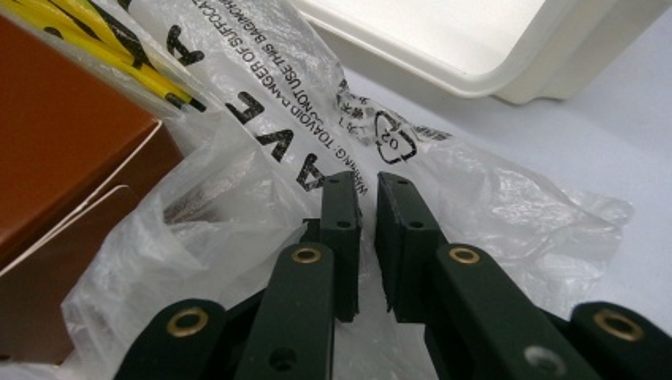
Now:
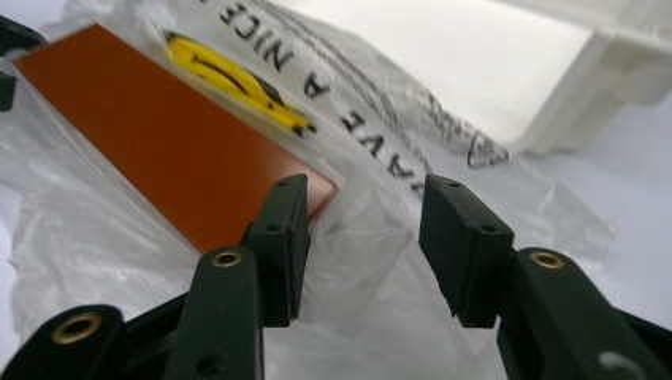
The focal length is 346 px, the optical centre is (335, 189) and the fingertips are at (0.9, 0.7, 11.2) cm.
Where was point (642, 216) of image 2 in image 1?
[654, 189]
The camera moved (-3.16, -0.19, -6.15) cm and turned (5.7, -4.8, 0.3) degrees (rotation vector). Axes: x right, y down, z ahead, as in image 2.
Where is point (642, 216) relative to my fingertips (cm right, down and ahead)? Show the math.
In image 1: (654, 189)
Lens distortion: small
Corrected for the turn = (654, 189) rotated by (-5.7, 4.8, -0.3) degrees = (714, 223)
Shift in x = 714 - 642 = 72 px
Pixels from centre = 714 - 335 = 379 px
Depth = (focal length * move right - pixels from centre * move ahead) / shift = (346 * (-3.16) - 379 * (-6.15)) / 72 = (-1093.36 - (-2330.85)) / 72 = 1237.49 / 72 = 17.2 cm
Right of the camera ~ 15.5 cm
Down from the camera ~ 1.3 cm
From the fingertips = (right, down, depth) - fingertips = (15.5, 1.3, 17.2) - (0.9, 0.7, 11.2) = (14.6, 0.6, 6.0) cm
Between the fingers? no
